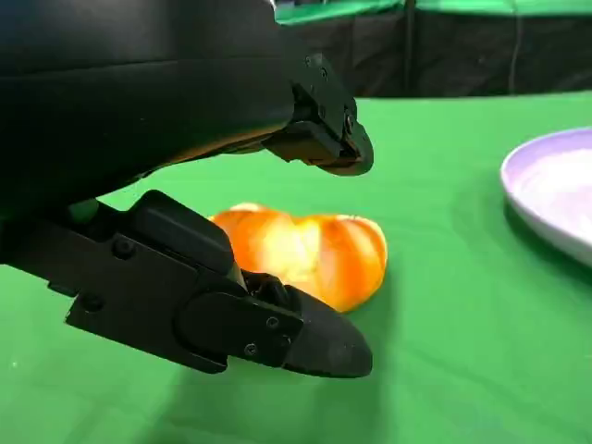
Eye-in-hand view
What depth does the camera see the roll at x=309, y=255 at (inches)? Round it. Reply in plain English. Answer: The distance between the lens and the roll at x=309, y=255 is 6 inches.
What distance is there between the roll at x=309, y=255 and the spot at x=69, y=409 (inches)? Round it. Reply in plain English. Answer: The distance from the roll at x=309, y=255 to the spot at x=69, y=409 is 5 inches.
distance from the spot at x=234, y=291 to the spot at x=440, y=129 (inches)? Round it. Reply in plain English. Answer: The segment joining the spot at x=234, y=291 and the spot at x=440, y=129 has a length of 15 inches.
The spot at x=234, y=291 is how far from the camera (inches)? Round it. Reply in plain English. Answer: As far as I can tell, the spot at x=234, y=291 is 4 inches from the camera.
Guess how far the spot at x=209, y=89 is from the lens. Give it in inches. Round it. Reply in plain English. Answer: From the viewpoint of this photo, the spot at x=209, y=89 is 3 inches away.
